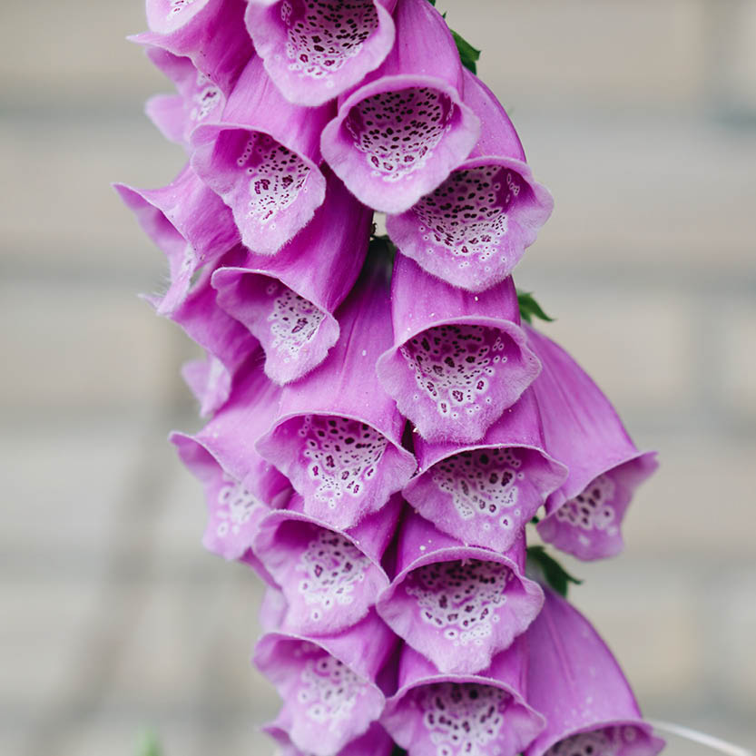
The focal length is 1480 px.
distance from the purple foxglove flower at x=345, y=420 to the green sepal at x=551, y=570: 5.7 cm
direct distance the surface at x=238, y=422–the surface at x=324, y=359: 2.7 cm
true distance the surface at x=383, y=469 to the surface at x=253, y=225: 4.6 cm
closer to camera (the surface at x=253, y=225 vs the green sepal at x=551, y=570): the surface at x=253, y=225
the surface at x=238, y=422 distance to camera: 27.2 cm
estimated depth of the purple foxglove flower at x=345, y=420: 25.6 cm
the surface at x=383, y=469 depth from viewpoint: 25.1 cm
